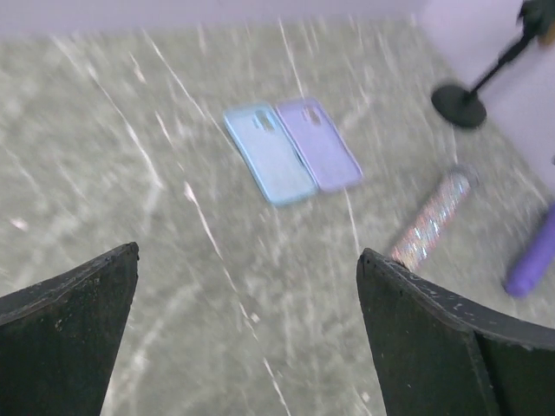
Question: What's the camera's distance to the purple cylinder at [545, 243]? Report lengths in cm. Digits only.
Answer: 55.7

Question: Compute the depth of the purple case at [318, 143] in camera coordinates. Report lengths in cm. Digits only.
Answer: 54.6

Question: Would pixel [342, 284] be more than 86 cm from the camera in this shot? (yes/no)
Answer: No

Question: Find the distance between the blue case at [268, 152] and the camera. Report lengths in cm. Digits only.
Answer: 50.5

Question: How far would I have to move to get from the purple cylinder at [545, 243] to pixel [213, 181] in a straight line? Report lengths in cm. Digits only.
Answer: 48.7

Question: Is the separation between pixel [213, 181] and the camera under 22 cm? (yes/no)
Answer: No

